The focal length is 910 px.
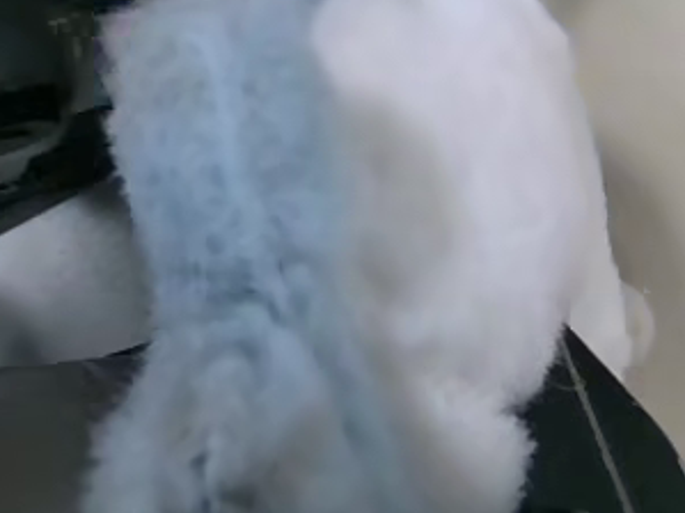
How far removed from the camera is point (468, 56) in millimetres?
75

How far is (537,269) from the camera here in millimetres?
69

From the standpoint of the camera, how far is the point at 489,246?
0.222 ft

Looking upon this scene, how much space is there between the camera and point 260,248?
0.06 meters

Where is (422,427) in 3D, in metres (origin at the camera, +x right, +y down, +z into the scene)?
(0.006, 0.012, 0.065)

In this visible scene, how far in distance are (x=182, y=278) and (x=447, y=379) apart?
2.1cm

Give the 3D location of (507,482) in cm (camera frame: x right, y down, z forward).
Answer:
(1.2, 1.6, 6.6)

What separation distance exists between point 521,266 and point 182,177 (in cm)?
2.6

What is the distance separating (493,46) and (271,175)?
2.6cm

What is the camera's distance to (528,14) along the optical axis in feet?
0.27

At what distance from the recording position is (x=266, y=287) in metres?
0.06

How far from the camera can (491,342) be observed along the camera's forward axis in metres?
0.07

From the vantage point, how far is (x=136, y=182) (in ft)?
0.21

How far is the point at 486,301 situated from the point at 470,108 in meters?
0.02

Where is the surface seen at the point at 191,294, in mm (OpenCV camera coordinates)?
(-10, 3, 60)

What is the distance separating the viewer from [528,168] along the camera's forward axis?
7.3cm
